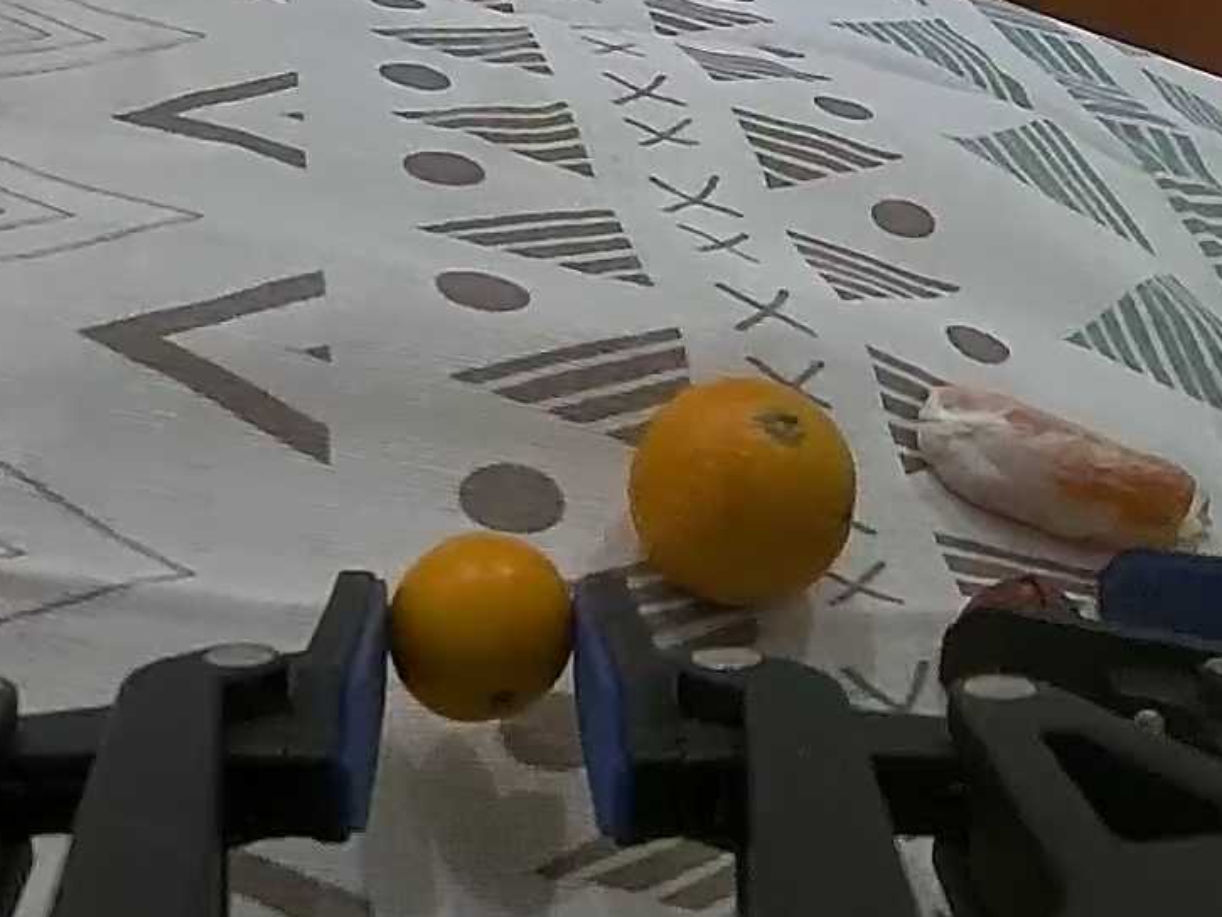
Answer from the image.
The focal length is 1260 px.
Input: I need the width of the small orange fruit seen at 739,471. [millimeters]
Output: Somewhere near 38 mm.
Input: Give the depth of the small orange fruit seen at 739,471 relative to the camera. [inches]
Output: 7.7 in or so.
